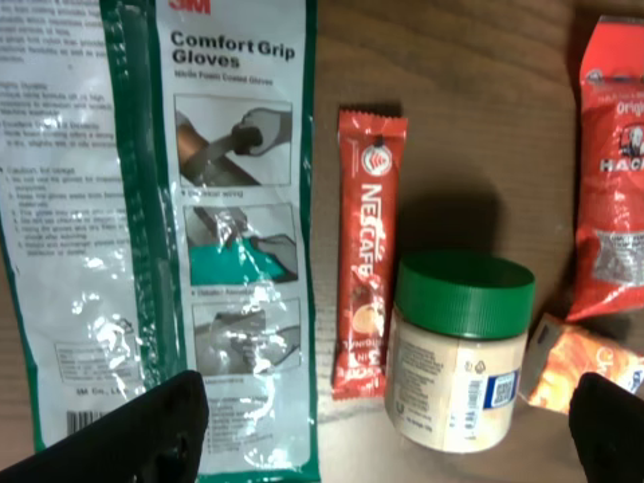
> Treating the image as a 2D array with row 0 at the bottom, is the red packet seen at <372, 134> in a lower-numbered row than the green-lidded jar?
no
> Which way should the green-lidded jar slide to reach the nearer side edge of the photo, left or right?
right
